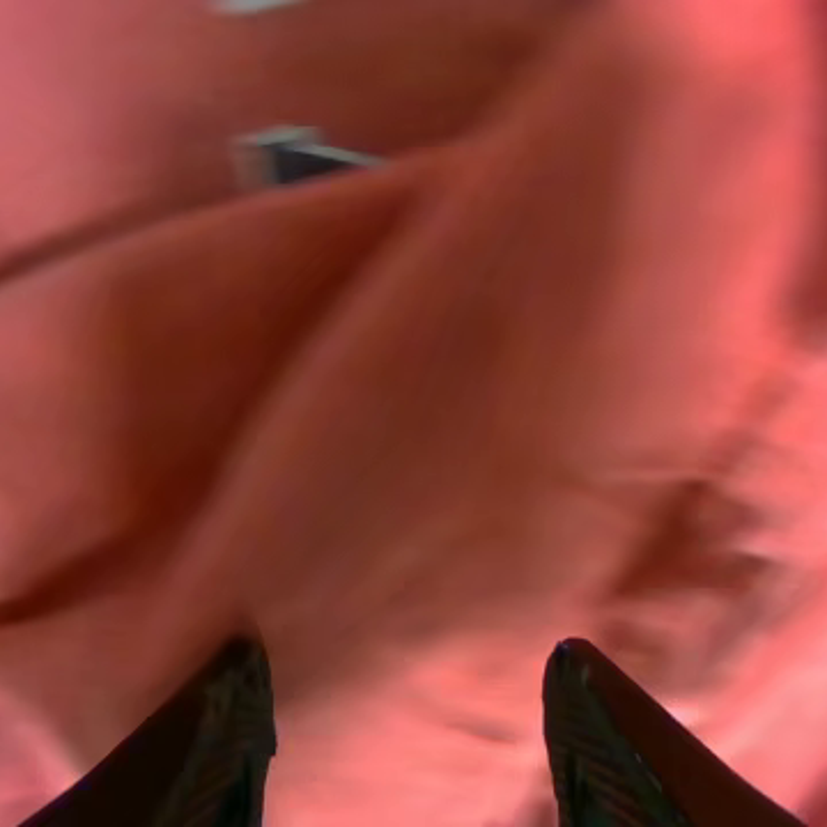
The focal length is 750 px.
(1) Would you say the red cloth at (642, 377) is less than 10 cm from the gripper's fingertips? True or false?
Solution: True
